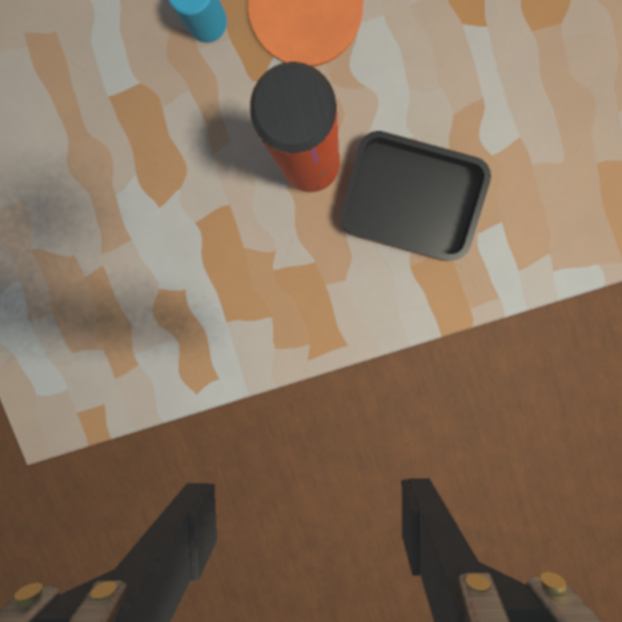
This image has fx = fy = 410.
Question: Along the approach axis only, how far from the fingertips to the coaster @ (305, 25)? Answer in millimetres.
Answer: 251 millimetres

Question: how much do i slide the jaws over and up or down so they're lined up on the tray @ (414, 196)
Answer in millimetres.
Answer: 82 millimetres to the right, 153 millimetres up

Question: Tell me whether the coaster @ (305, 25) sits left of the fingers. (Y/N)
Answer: Y

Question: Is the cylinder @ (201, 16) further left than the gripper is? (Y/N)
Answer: Y

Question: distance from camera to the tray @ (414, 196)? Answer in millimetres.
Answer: 375 millimetres

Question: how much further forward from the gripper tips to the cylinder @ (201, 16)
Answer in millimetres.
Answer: 221 millimetres

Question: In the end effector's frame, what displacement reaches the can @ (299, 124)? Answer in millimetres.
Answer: 13 millimetres to the left, 168 millimetres up, 125 millimetres forward

